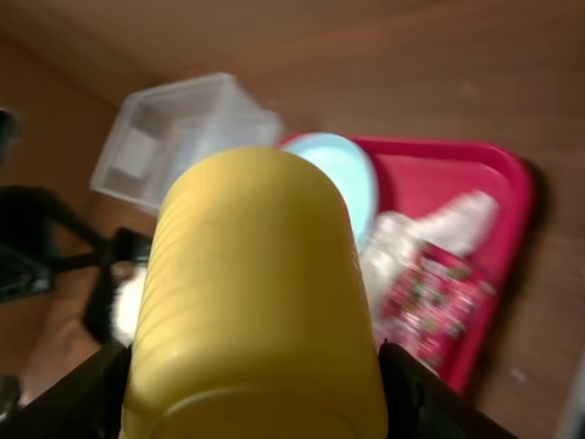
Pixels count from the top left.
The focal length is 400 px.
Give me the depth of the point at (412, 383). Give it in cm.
About 7.5 cm.
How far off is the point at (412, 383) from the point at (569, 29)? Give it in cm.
About 37.7 cm.
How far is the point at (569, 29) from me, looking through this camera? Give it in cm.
About 33.9 cm.
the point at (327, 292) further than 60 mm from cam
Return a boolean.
True
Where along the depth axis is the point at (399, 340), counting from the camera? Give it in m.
About 0.302 m.
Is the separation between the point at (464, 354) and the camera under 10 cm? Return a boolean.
False
